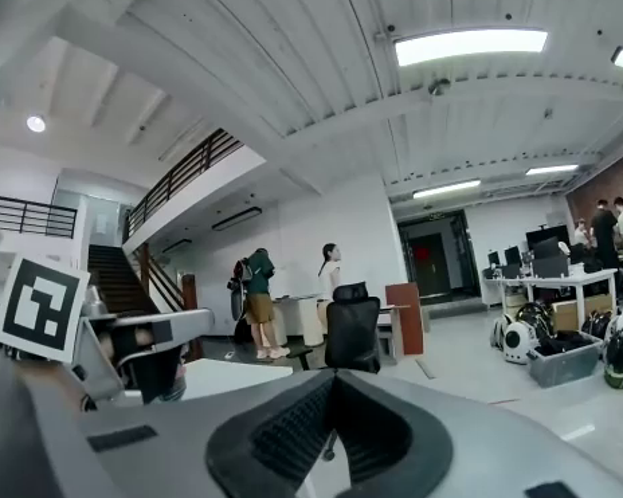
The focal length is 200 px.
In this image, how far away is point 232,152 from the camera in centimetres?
269.3

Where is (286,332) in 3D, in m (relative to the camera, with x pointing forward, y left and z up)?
(3.288, 0.447, -1.413)

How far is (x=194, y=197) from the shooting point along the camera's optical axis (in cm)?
299.0

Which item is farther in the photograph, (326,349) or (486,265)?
(486,265)

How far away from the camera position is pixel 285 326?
10.818 ft

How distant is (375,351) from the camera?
130.1 centimetres

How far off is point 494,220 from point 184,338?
5251 millimetres

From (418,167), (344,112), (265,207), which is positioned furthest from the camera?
(265,207)

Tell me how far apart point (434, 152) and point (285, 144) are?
84.31 inches

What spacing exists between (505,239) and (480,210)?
868 mm

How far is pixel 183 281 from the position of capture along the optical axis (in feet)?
9.383

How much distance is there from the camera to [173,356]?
0.574 feet

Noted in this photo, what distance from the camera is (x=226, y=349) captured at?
3.150m

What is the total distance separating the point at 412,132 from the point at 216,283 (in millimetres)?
4513

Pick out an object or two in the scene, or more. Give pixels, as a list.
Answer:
- white ribbed ceiling (309,18)

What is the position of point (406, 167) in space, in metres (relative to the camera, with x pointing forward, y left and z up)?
(2.974, -1.483, 1.354)

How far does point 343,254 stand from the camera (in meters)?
3.141

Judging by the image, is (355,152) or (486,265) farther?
(486,265)
